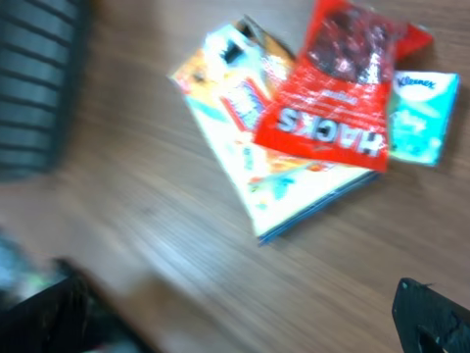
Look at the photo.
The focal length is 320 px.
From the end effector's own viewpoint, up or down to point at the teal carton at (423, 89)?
Up
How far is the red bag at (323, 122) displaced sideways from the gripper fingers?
Right 2.7 inches
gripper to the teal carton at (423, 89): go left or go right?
Right
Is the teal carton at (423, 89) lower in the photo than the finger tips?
No
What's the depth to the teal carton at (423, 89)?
Approx. 10.1 inches
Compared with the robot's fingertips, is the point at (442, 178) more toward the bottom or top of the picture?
Top
